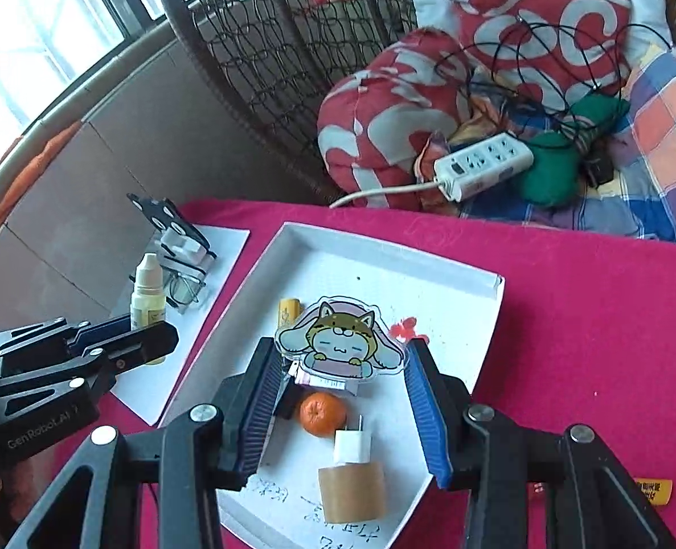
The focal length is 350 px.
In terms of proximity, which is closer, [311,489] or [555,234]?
[311,489]

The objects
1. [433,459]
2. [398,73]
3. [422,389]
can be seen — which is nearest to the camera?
[433,459]

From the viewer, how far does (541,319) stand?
0.939 ft

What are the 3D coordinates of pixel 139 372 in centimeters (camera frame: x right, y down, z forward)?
(-26.6, 13.5, 40.5)

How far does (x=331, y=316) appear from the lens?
11.9 centimetres

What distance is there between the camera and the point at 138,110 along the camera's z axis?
0.449 m

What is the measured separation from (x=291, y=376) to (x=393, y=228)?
20.1cm

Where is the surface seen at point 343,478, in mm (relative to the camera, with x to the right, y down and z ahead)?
(4, 152, 231)

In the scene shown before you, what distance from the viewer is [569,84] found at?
1.502 feet

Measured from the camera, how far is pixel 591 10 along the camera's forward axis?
371 mm

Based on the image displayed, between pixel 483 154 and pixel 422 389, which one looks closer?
pixel 422 389

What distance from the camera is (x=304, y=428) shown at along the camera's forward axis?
286 mm

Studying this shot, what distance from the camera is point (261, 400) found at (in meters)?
0.092

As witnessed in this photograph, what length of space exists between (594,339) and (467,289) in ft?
0.450

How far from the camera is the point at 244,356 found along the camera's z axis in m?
0.369

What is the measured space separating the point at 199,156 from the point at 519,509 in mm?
648

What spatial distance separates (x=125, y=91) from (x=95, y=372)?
19.41 inches

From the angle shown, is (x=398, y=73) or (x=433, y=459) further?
(x=398, y=73)

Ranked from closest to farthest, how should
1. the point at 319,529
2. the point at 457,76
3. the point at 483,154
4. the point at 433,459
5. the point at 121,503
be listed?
the point at 121,503, the point at 433,459, the point at 319,529, the point at 483,154, the point at 457,76

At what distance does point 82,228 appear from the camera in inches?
16.25

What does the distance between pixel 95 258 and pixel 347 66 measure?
53.2 cm

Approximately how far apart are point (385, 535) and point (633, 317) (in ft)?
0.980

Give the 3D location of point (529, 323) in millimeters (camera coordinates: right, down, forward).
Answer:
(177, 47, 289)
